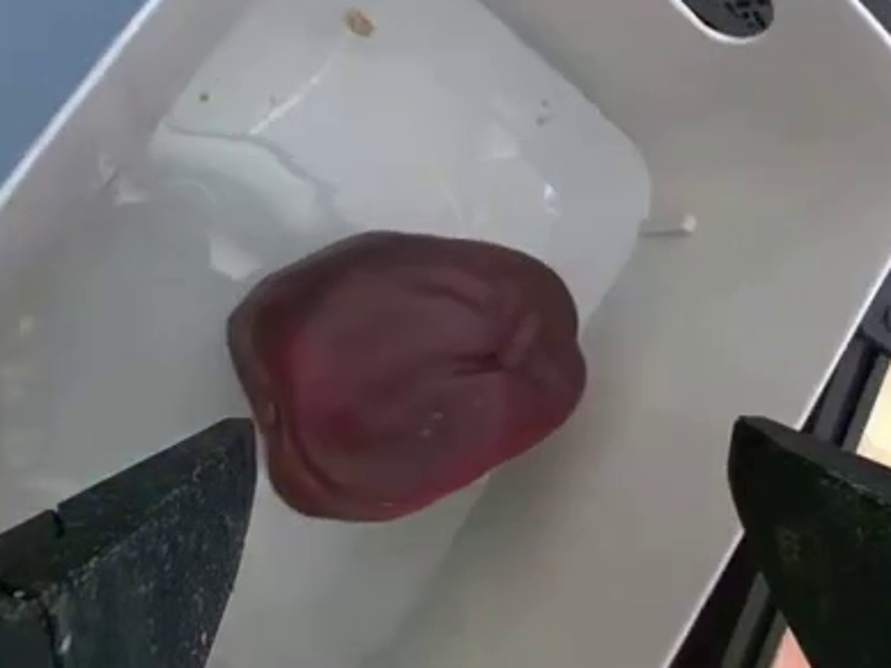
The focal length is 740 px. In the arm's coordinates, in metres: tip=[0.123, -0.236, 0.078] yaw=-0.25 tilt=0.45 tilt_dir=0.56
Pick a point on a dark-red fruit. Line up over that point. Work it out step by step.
Dark-red fruit: at (405, 373)
Spot straight below the gripper: (427, 416)
Error right in the image ≈ -0.003 m
Error up in the image ≈ 0.008 m
Image right, in the arm's axes = (cos(yaw), sin(yaw)) = (cos(-0.25), sin(-0.25)) = (0.969, -0.247)
Image up, in the arm's axes = (-sin(yaw), cos(yaw)) = (0.247, 0.969)
Move = error right × image right + error up × image up = -0.003 × (0.969, -0.247) + 0.008 × (0.247, 0.969) = (-0.001, 0.008) m
New position = tip + move = (0.123, -0.236) + (-0.001, 0.008) = (0.122, -0.228) m
Length of the move = √((-0.001)² + 0.008²) = 0.008 m
Lined up before moving (within 0.02 m)? 0.008 < 0.02, so yes
